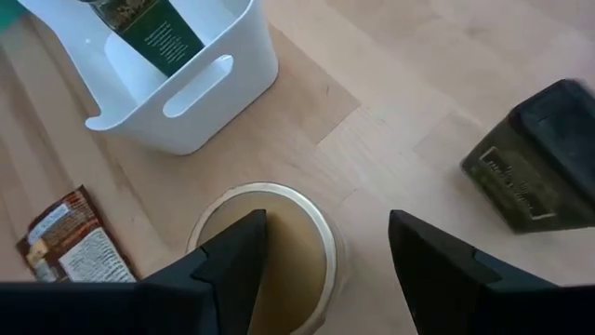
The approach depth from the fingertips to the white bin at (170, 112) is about 115 mm.
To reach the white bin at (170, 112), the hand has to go left.
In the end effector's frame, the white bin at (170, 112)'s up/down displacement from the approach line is 19 mm up.
